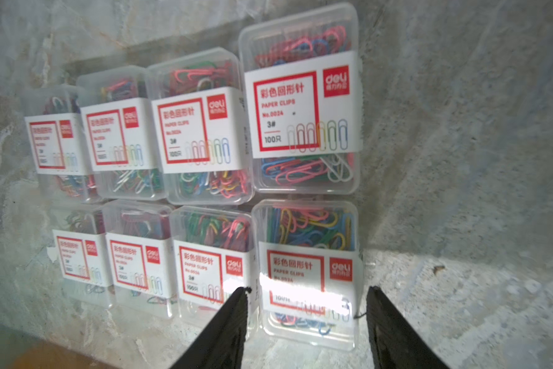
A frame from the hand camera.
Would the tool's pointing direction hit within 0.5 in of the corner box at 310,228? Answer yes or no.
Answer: no
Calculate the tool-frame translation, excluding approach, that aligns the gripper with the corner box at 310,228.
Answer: 0.2 cm to the right; 2.6 cm up
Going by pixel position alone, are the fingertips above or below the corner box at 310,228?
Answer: below
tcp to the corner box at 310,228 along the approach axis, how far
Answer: roughly 1.5 cm
